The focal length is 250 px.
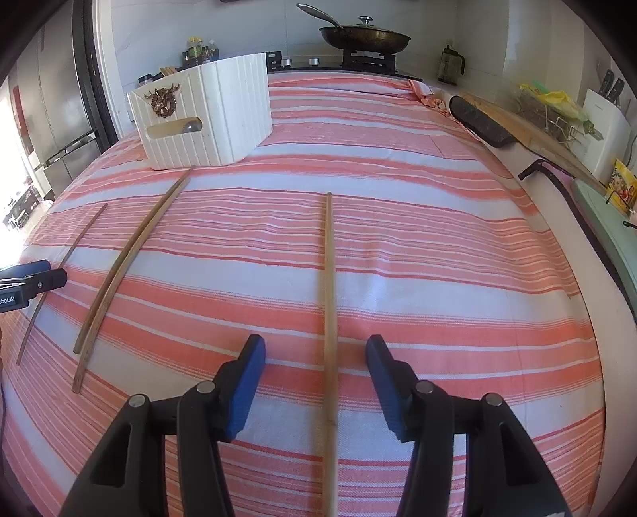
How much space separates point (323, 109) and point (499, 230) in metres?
0.350

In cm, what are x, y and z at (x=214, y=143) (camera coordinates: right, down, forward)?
(-10.7, -14.1, 21.9)

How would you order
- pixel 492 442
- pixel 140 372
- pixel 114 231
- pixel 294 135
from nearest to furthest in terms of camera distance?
pixel 492 442 → pixel 140 372 → pixel 114 231 → pixel 294 135

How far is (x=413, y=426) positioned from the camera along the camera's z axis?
61 mm

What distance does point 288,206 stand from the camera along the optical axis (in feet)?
0.628

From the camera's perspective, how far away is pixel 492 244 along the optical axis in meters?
0.163

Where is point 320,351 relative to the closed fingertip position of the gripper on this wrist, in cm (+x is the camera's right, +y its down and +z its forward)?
(0.2, 0.3, -0.8)

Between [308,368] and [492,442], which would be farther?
[308,368]

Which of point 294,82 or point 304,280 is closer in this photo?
point 304,280

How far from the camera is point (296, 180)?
8.47 inches

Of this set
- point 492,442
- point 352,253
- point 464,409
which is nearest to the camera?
point 492,442

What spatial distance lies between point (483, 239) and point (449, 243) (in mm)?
39

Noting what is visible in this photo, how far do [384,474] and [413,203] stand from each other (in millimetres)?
197

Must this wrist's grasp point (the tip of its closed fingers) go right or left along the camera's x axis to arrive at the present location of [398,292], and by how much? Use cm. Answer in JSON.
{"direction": "right", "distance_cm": 5.0}

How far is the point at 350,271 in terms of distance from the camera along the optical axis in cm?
15.1

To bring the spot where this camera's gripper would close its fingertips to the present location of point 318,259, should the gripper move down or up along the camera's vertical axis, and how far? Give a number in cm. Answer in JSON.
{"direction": "up", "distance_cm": 4.6}

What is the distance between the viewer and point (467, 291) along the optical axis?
0.454ft

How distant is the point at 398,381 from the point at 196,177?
0.861ft

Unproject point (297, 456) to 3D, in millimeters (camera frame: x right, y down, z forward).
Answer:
(-7, 82, 88)

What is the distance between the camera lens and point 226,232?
6.93 inches

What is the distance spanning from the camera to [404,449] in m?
0.087

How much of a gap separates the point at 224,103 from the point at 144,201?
135mm

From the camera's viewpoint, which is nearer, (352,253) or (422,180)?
(352,253)

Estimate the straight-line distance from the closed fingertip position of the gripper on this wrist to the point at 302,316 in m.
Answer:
0.016

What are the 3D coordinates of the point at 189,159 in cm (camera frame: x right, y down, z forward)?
(-14.7, -13.7, 23.9)

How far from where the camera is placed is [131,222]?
0.193m

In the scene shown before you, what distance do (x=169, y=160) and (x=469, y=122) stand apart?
19.28 inches
